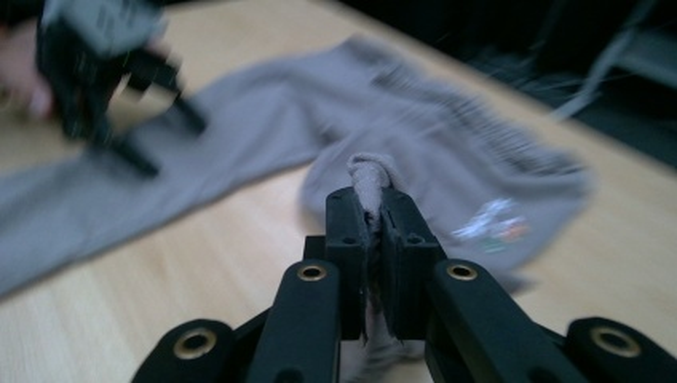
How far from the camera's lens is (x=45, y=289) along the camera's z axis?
0.792 feet

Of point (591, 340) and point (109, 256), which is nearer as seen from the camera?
point (591, 340)

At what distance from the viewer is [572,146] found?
0.418 meters

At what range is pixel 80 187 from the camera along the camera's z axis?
0.304 metres

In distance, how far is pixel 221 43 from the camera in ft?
1.661

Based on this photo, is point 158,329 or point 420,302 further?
point 158,329

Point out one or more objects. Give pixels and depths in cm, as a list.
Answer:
- small coloured logo (490,222): 32.2 cm

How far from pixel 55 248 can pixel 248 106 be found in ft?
0.773

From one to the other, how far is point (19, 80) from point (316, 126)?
26.6 cm

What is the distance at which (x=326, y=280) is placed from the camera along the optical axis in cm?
6.7

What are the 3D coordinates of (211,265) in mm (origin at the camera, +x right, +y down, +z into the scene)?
(-97, 57, 266)

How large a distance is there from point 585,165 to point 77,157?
536 millimetres

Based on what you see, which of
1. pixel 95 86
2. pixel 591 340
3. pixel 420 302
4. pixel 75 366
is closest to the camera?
pixel 591 340

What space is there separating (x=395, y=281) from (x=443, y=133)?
34.5 cm

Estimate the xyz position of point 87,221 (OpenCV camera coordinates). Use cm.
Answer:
(-20.4, 2.4, 28.0)

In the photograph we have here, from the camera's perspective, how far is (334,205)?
0.095 meters

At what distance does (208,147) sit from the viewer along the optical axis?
355mm

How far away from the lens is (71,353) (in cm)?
21.6
